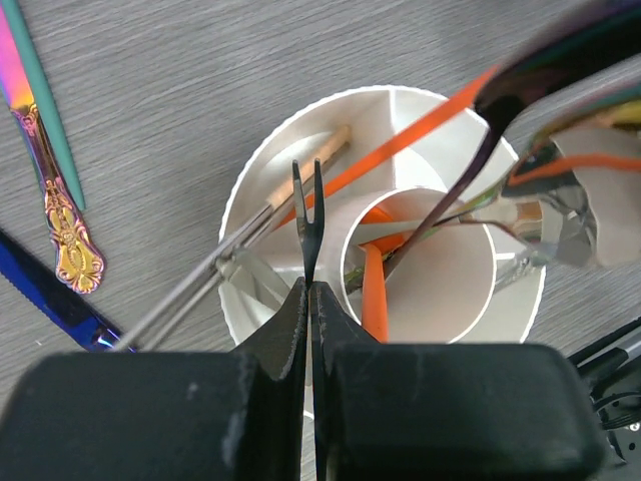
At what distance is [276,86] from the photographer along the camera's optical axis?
246 mm

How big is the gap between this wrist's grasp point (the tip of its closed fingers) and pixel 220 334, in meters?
0.121

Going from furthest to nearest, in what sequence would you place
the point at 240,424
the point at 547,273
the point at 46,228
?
the point at 547,273 > the point at 46,228 > the point at 240,424

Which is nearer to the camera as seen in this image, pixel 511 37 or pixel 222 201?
pixel 222 201

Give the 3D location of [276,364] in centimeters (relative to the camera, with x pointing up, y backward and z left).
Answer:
(-2.4, -7.6, 0.9)

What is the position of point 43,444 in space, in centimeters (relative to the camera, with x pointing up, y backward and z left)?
(-1.5, -2.9, 2.1)

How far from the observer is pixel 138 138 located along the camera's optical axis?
0.231 metres

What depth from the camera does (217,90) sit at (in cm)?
23.9

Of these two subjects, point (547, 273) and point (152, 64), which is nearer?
point (152, 64)

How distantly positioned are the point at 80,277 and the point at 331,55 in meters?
0.204

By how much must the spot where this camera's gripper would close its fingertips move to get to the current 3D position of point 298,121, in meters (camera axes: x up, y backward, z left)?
(0.069, -0.015, 0.006)

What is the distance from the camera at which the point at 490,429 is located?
0.030 metres

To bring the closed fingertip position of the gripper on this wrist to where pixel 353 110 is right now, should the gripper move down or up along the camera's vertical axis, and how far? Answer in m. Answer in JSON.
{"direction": "up", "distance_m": 0.080}

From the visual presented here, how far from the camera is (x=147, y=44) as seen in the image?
0.230 metres

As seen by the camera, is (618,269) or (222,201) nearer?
(222,201)

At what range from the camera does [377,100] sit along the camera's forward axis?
0.173 metres

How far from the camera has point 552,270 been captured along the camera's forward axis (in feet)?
0.959

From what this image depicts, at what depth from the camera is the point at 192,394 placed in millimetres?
32

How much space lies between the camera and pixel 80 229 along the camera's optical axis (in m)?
0.225

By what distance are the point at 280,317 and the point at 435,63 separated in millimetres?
230

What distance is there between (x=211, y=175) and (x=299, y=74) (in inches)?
3.34

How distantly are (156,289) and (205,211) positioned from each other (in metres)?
0.055

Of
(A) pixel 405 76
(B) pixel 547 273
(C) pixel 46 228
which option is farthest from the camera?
(B) pixel 547 273

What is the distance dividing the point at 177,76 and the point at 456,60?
0.184 metres

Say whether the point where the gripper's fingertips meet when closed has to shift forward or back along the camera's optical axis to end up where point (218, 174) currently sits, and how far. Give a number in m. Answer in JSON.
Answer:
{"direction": "forward", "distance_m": 0.092}

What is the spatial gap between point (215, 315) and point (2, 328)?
0.118 metres

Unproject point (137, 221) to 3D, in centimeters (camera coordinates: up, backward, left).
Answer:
(1.2, -23.4, 11.0)
